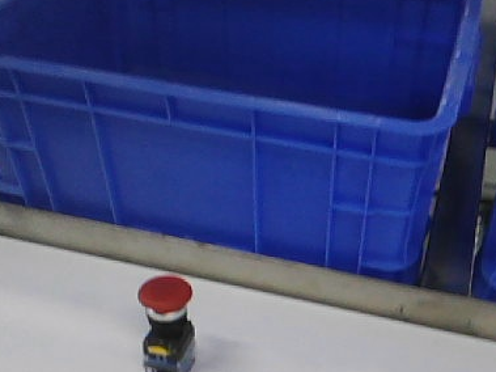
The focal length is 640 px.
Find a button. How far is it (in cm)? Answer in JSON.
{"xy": [165, 328], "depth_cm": 46.4}
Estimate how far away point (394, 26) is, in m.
0.712
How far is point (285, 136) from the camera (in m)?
0.486
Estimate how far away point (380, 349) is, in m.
0.533
